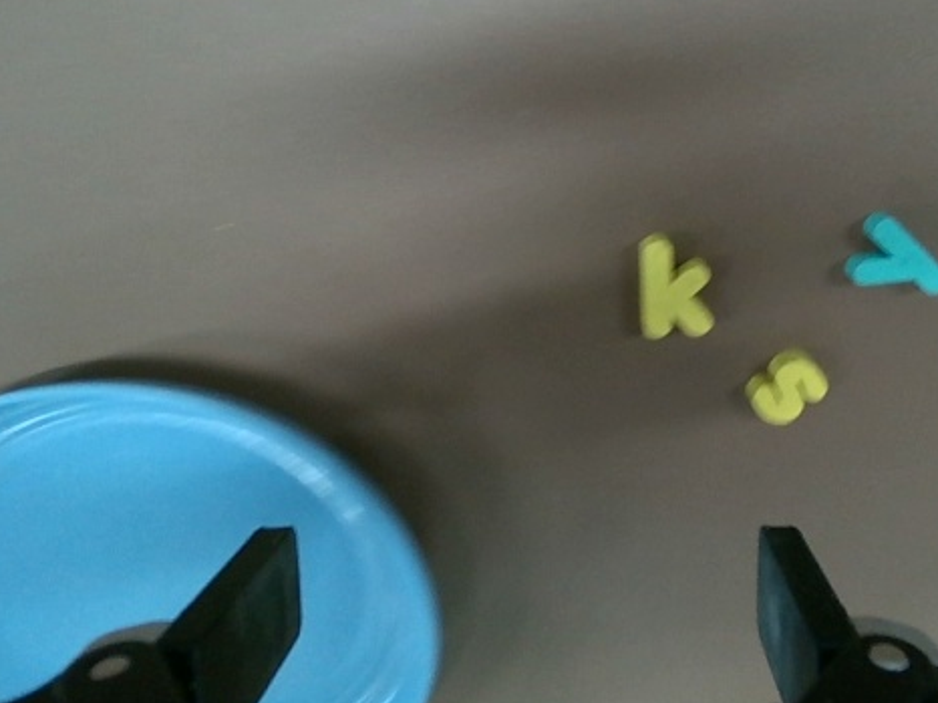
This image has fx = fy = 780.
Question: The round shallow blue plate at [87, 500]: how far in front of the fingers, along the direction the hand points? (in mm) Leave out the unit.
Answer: 95

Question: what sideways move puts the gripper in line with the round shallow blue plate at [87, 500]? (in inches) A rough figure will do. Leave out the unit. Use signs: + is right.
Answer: -6

